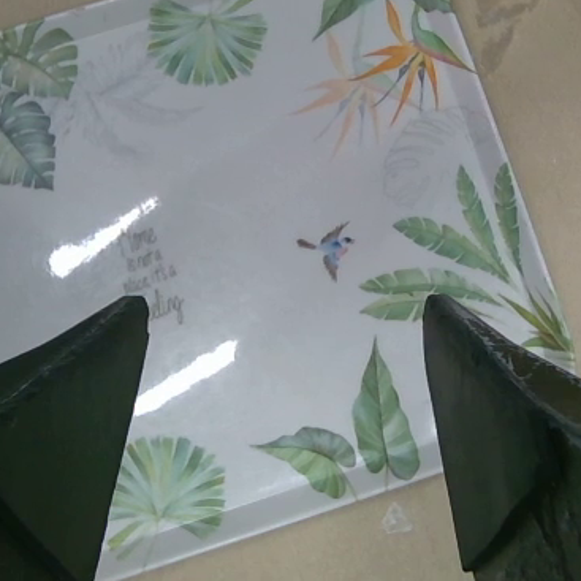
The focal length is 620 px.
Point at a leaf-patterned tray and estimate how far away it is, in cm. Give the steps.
Position in the image: (255, 144)
Edges: (66, 13), (237, 537)
Apparent size = sqrt((237 - 66)**2 + (537 - 13)**2) = 551 px
Actual size ~ 31.0 cm
Distance from the camera = focal length * actual size / apparent size = 620 * 31.0 / 551 = 34.9 cm
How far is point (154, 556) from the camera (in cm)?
32.4
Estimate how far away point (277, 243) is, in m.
0.351
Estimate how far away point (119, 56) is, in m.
0.366
